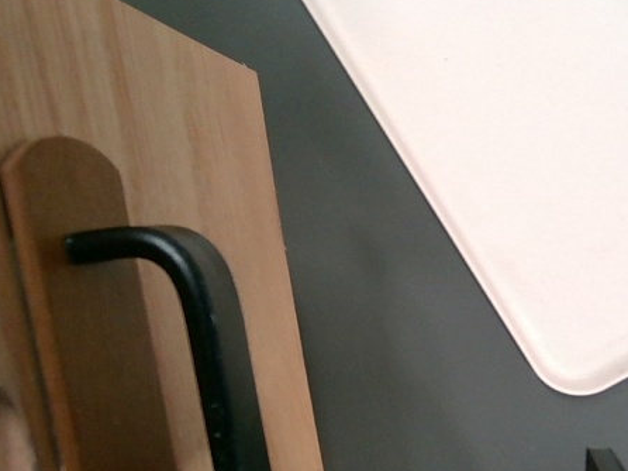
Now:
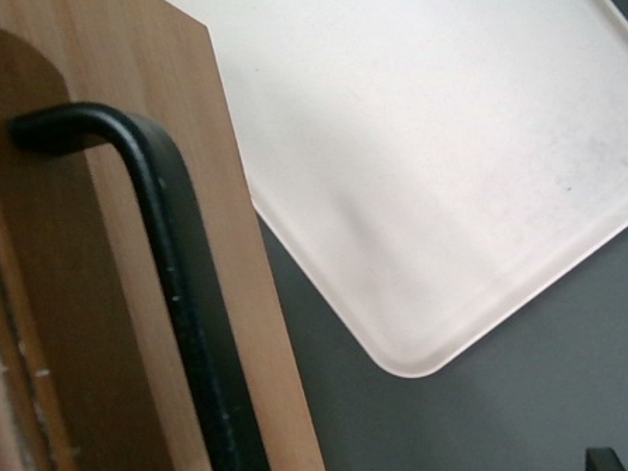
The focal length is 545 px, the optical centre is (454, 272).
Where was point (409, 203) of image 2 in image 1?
[592, 217]
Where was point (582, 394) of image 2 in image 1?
out of view
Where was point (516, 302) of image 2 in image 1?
out of view
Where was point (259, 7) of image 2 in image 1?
out of view
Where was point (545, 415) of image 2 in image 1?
out of view
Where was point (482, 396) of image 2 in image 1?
out of view
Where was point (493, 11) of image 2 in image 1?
out of view
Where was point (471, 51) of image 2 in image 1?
out of view
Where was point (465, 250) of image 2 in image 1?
out of view
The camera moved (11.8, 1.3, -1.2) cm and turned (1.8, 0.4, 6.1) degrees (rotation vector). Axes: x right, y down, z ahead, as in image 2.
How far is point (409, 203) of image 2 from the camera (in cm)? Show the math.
Same point in image 1: (592, 217)
Lens distortion: small
Without the rotation = (592, 217) rotated by (-1.8, -0.4, -6.1) degrees = (582, 220)
Shift in x = 582 - 409 = 173 px
Pixels from centre = 582 - 454 = 128 px
Depth = (focal length * move right - pixels from centre * move ahead) / shift = (545 * 11.8 - 128 * (-1.2)) / 173 = (6431 - (-153.6)) / 173 = 6584.6 / 173 = 38.1 cm
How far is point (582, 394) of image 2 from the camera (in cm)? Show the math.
Same point in image 1: out of view, so can't triangulate
Depth by eye ~ 38.0 cm
